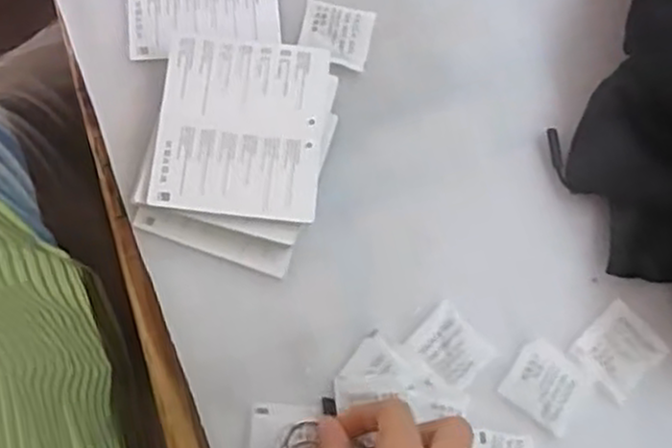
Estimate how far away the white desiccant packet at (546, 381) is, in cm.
42.2
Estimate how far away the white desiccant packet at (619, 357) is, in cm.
43.0
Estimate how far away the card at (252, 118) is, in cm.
42.4
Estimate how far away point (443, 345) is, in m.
0.422
